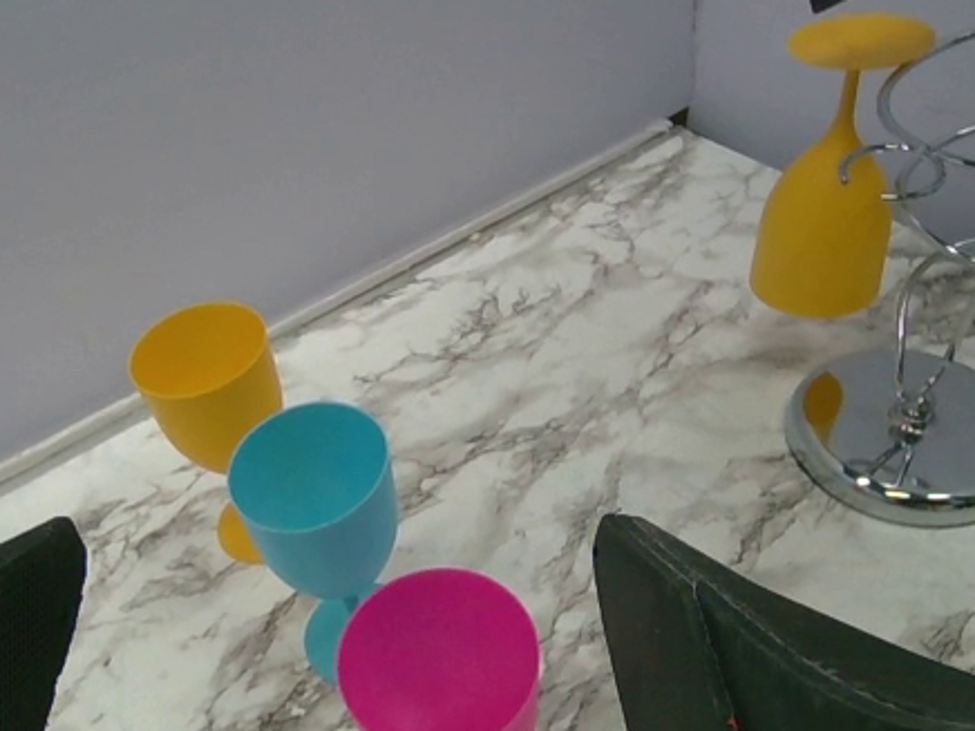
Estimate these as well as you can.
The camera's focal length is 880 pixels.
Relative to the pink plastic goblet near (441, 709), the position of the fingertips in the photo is higher.
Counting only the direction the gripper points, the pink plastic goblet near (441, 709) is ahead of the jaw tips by 81 millimetres.
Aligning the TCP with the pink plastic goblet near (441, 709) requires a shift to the right.
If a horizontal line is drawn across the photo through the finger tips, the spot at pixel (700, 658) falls below it.
